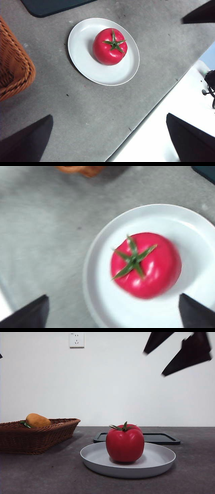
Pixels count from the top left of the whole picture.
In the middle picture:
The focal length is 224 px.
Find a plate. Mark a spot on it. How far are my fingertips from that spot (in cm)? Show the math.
Where the fingertips would meet: pixel (115, 301), depth ≈ 12.3 cm
Plate: pixel (209, 277), depth ≈ 27.4 cm
Ahead = object depth − fingertip depth = 27.4 − 12.3 = 15.1 cm
Right of the fingertips ≈ 11.5 cm
Down from the fingertips ≈ 0.7 cm
Distance = √(ahead² + right² + down²) = √(15.1² + 11.5² + 0.7²) = 19.0 cm
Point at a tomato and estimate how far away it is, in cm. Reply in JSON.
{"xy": [145, 264], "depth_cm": 24.3}
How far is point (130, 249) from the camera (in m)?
0.257
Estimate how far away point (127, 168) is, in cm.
37.0
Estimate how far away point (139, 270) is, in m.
0.244
